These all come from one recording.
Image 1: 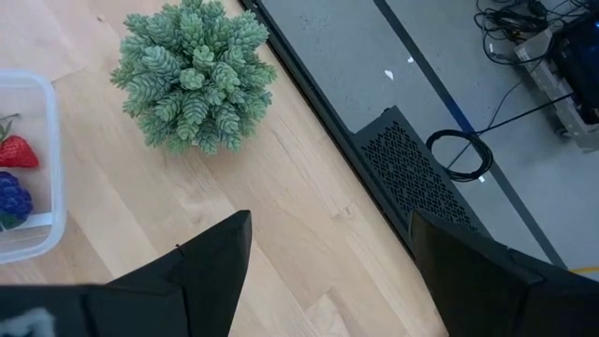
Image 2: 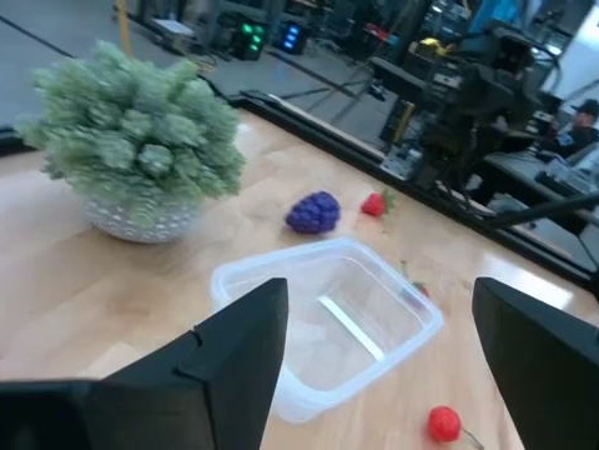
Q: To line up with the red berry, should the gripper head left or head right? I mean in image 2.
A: Right
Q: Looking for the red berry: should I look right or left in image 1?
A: Left
